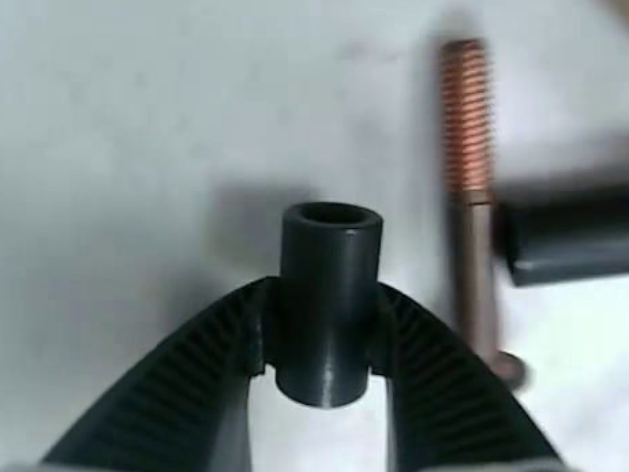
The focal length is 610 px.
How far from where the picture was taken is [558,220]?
4.34 inches

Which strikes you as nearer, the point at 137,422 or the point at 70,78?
the point at 137,422

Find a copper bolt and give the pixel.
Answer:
[468, 199]

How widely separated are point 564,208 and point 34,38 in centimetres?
10.3

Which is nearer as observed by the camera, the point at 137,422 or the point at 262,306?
the point at 137,422

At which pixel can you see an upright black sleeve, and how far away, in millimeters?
(329, 293), 114 millimeters

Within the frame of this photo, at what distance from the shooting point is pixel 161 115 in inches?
4.71

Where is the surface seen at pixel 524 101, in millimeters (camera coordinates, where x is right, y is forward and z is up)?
(40, 116, 26)

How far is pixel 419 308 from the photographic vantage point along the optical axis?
118 millimetres

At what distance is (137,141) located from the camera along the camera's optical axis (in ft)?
0.399

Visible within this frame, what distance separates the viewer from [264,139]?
12.0 centimetres

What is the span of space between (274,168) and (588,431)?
0.092m

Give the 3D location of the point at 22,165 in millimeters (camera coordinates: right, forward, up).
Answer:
(-57, 124, 14)

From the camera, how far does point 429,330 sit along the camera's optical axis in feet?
0.366

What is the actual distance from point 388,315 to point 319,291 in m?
0.014

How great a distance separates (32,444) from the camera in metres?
0.145

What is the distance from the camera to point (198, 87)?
0.386 feet

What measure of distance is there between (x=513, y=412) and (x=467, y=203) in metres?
0.042
